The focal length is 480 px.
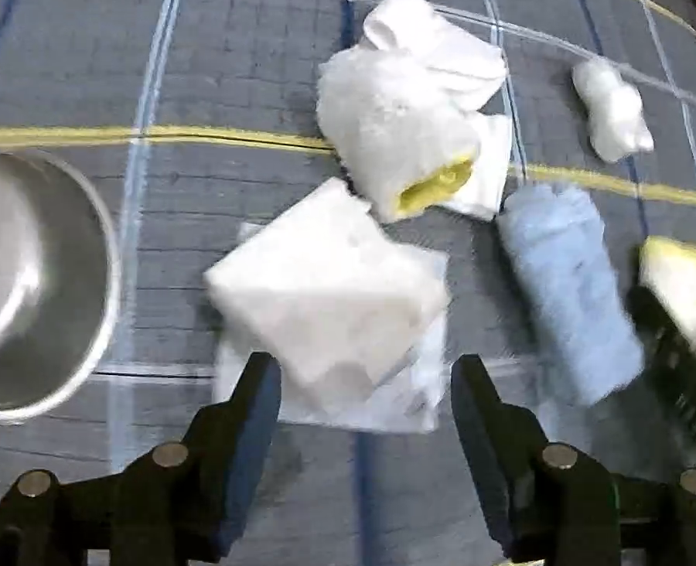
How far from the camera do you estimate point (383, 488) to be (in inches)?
7.83

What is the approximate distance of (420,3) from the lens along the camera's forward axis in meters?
0.224

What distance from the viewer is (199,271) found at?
0.199 metres

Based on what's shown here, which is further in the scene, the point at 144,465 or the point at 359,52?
the point at 359,52

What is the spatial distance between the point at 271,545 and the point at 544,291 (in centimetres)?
16.9

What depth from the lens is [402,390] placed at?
0.658 feet

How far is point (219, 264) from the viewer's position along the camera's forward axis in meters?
0.166

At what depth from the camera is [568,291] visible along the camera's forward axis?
213 millimetres

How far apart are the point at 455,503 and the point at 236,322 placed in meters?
0.134

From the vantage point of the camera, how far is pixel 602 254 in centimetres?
22.8

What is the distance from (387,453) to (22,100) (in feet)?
0.817

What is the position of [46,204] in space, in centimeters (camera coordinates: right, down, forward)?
(-11.8, -2.8, 15.6)

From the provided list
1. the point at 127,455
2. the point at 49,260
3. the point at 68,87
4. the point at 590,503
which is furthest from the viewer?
the point at 68,87

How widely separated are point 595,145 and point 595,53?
0.321 feet

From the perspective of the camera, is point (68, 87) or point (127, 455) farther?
point (68, 87)

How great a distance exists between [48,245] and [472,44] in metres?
0.221

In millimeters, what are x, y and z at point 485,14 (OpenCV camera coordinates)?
(93, -180, 274)

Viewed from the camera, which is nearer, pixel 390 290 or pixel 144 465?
pixel 144 465

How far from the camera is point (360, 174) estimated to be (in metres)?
0.202

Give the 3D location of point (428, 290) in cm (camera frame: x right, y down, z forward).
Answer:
(3.1, 0.3, 18.3)

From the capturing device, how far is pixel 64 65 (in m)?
0.197

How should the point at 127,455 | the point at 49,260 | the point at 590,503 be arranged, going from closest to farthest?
the point at 590,503 < the point at 49,260 < the point at 127,455

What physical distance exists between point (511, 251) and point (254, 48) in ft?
0.556
